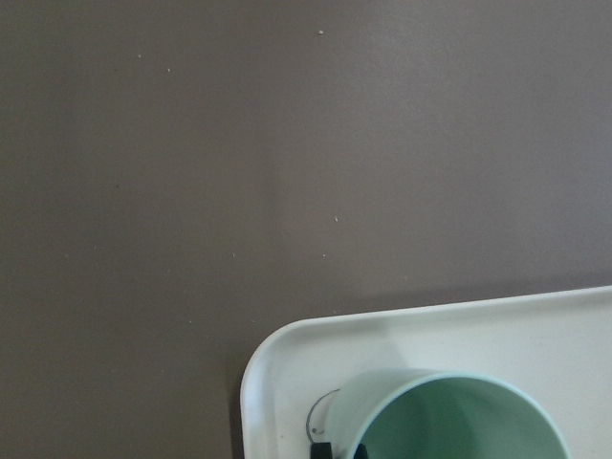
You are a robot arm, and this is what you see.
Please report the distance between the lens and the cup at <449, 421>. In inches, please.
7.9 inches
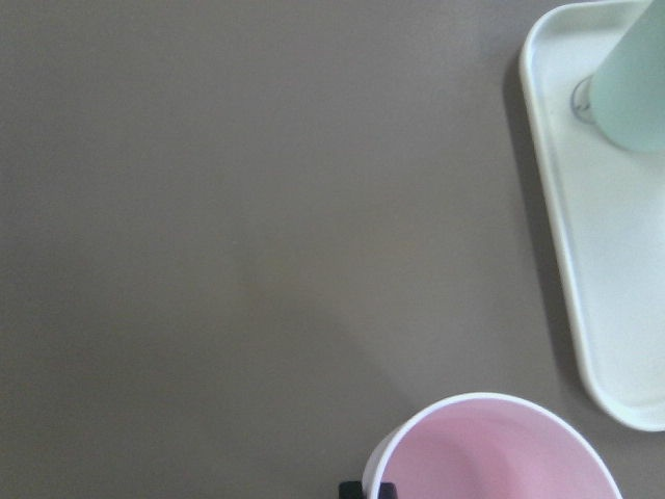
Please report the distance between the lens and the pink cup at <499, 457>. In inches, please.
7.9 inches
